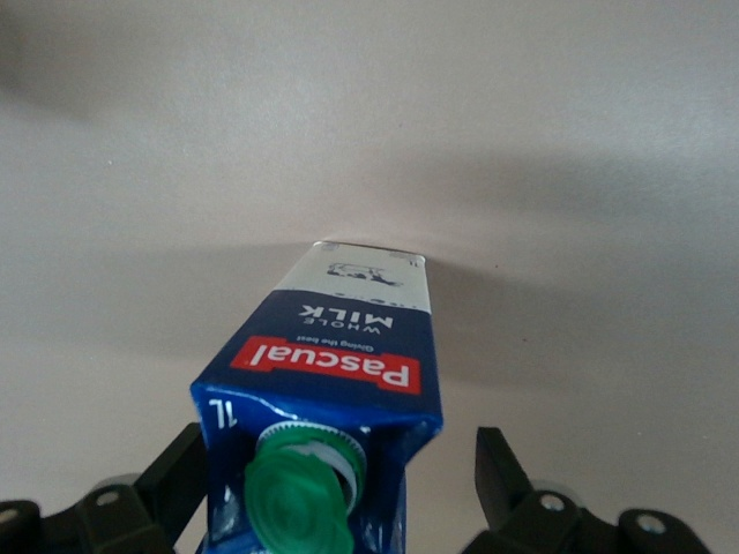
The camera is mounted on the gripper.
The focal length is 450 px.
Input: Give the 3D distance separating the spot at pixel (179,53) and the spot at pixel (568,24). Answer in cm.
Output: 23.2 centimetres
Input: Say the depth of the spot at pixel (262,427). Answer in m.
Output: 0.123 metres
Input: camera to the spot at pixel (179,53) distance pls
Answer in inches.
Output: 10.7 inches
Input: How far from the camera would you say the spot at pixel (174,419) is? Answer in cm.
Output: 35.3 centimetres
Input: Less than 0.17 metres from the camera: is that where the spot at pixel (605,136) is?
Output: no
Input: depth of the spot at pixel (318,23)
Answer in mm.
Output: 263 millimetres
